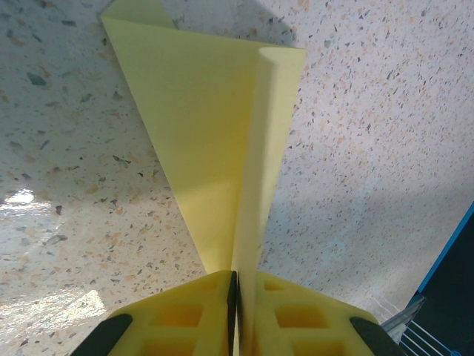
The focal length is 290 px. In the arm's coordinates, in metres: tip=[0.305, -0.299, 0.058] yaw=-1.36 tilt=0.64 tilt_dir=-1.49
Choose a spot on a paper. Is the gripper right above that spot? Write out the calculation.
Paper: pixel (215, 96)
Where the gripper would land: (179, 212)
Offset right in the picture ~ 0.019 m
Offset up in the picture ~ 0.047 m
Picture right, in the arm's axes = (cos(yaw), sin(yaw)) = (cos(-1.36), sin(-1.36)) = (0.209, -0.978)
Picture up, in the arm's axes = (-sin(yaw), cos(yaw)) = (0.978, 0.209)
Move = offset right * picture right + offset up * picture up = 0.019 * (0.209, -0.978) + 0.047 * (0.978, 0.209) = (0.050, -0.009) m
Goal = tip + move = (0.305, -0.299) + (0.050, -0.009) = (0.355, -0.308) m
Length of the move = sqrt(0.050**2 + (-0.009)**2) = 0.051 m
Lined up (within 0.02 m)? 0.051 >= 0.02, so no
